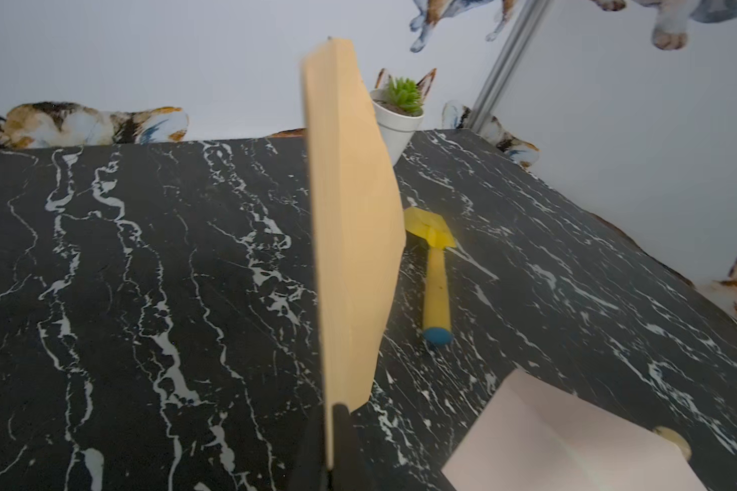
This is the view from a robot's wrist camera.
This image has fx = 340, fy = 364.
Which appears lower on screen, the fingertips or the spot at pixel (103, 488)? the spot at pixel (103, 488)
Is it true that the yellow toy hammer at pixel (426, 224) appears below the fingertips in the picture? no
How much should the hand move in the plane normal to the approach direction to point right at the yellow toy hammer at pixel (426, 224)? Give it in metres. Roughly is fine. right 0.11 m; down 0.08 m
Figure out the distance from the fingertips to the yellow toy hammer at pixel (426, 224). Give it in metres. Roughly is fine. 0.33 m
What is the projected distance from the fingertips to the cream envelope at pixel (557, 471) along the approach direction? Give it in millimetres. 91 mm
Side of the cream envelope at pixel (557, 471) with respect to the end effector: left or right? right
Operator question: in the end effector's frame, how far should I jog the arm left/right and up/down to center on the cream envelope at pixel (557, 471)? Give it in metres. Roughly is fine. right 0.17 m; down 0.18 m
